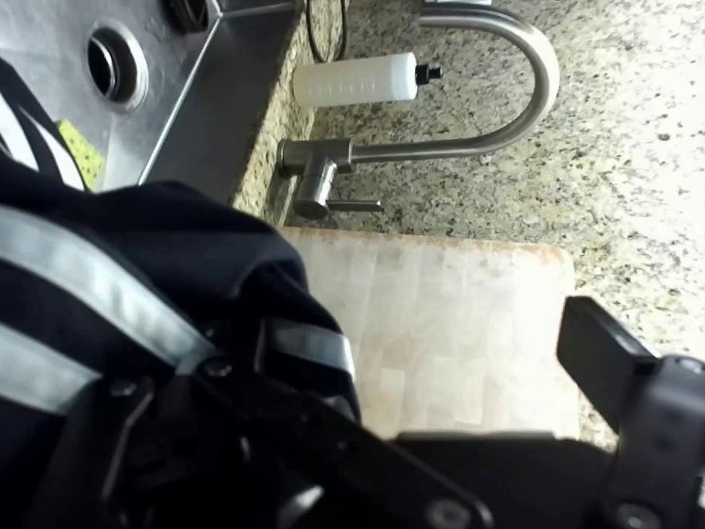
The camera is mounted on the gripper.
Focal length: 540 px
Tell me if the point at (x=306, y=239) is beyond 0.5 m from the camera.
yes
